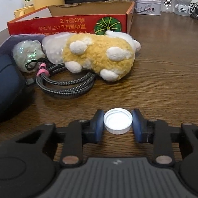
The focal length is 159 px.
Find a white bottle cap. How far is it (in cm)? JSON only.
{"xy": [117, 121], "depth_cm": 14.3}
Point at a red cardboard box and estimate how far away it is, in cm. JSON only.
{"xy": [68, 24], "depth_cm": 32.4}
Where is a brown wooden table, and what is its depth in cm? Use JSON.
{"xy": [192, 75], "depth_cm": 24.3}
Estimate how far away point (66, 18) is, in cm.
31.7
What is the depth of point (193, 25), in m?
0.526
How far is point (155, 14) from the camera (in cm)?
63.1
